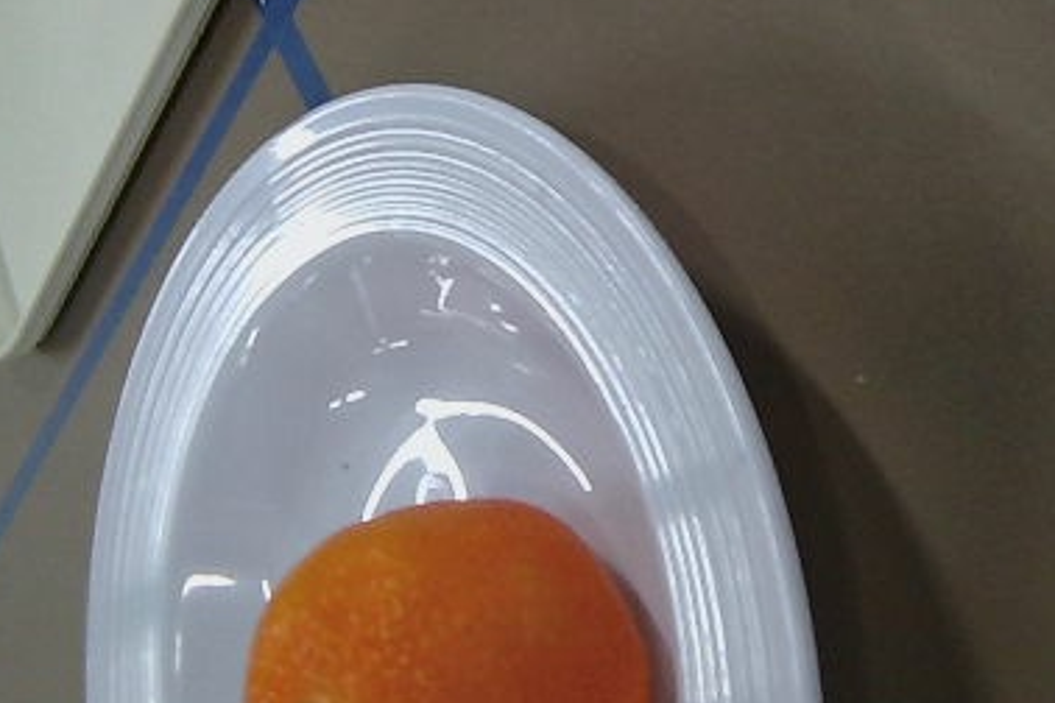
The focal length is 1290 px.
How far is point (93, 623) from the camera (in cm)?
31.1
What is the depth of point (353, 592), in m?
0.201
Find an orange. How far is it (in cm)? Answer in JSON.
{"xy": [450, 668], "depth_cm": 19.0}
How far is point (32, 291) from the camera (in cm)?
42.2
